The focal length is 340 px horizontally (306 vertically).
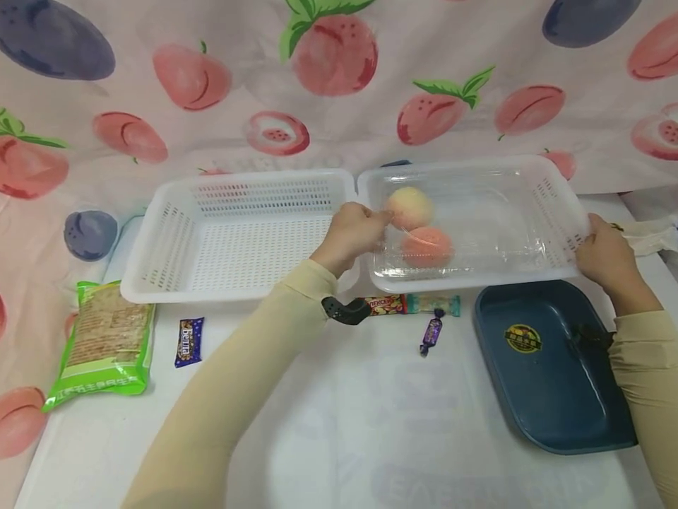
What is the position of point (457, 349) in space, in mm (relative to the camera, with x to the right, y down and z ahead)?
(183, 162, 513)

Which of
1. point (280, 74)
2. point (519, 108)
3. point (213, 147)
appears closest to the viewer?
point (280, 74)

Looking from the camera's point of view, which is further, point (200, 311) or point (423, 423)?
point (200, 311)

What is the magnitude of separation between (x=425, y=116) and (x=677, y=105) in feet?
1.187

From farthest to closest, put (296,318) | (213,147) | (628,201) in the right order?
(628,201), (213,147), (296,318)

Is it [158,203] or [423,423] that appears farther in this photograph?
[158,203]

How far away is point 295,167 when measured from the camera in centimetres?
61.0

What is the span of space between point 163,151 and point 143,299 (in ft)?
0.833

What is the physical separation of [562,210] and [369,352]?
41.2cm

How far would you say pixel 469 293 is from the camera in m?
0.553

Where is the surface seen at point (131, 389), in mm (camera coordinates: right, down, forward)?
(-300, 219, 512)

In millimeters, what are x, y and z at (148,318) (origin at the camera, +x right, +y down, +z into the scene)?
(-310, 117, 574)

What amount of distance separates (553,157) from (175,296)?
70.3 cm

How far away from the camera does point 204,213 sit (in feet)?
2.226

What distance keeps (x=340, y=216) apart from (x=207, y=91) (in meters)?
0.251

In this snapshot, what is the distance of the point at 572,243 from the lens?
0.516m

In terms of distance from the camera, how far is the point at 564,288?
0.531 meters

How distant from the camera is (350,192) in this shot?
579 millimetres

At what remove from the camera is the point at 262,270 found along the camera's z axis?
631mm

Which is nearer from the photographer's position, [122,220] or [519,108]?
[519,108]

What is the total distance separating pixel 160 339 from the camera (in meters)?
0.568

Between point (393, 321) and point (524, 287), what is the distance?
8.95 inches

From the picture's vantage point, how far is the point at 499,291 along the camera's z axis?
0.548 metres
